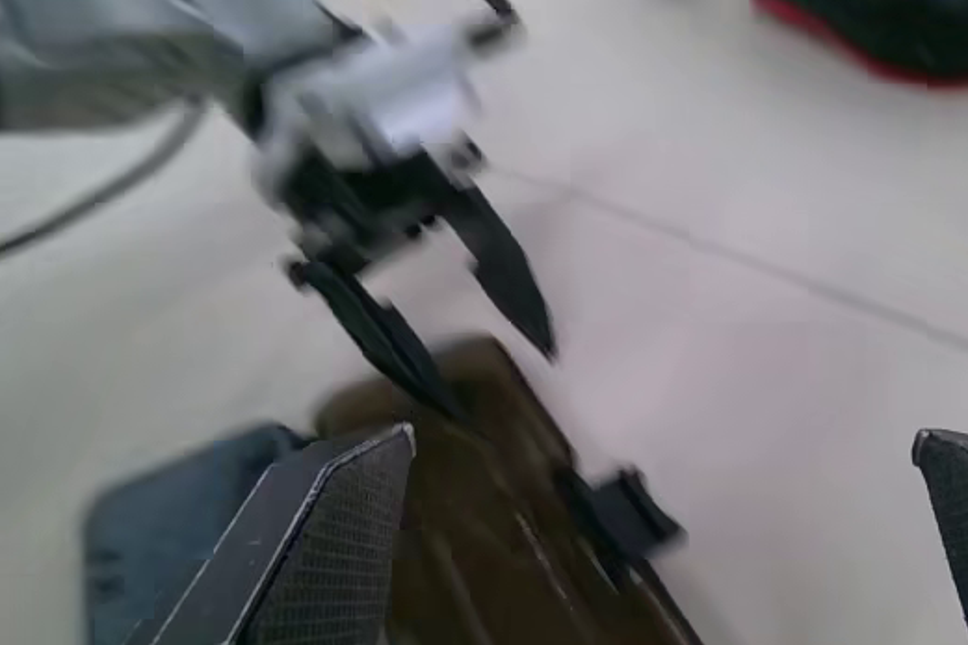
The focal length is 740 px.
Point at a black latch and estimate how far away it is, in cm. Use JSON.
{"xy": [617, 513], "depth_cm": 25.2}
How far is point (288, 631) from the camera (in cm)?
6.4
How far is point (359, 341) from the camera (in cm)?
27.4
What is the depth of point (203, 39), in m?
0.234
